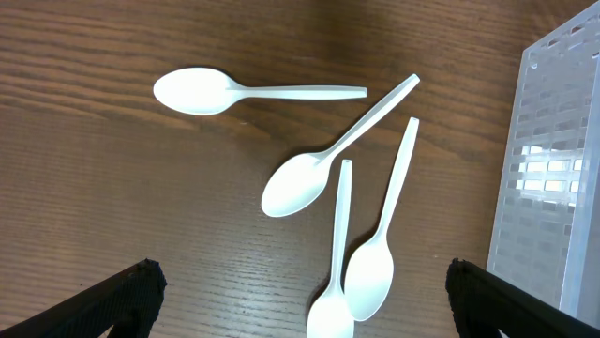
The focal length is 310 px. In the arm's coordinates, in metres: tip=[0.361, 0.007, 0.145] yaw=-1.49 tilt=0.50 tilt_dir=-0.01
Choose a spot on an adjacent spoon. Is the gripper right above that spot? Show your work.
Adjacent spoon: pixel (369, 272)
Going straight down, the gripper lands at: (291, 219)
Gap right in the picture ~ 0.064 m
Gap up in the picture ~ -0.042 m
Picture right, in the arm's axes = (cos(yaw), sin(yaw)) = (cos(-1.49), sin(-1.49)) = (0.081, -0.997)
Picture up, in the arm's axes = (-sin(yaw), cos(yaw)) = (0.997, 0.081)
Move = gap right * picture right + gap up * picture up = 0.064 * (0.081, -0.997) + (-0.042) * (0.997, 0.081) = (-0.037, -0.067) m
Goal = tip + move = (0.361, 0.007) + (-0.037, -0.067) = (0.324, -0.060) m
Distance to move = sqrt((-0.037)**2 + (-0.067)**2) = 0.077 m
Lined up (within 0.02 m)? 0.077 >= 0.02, so no
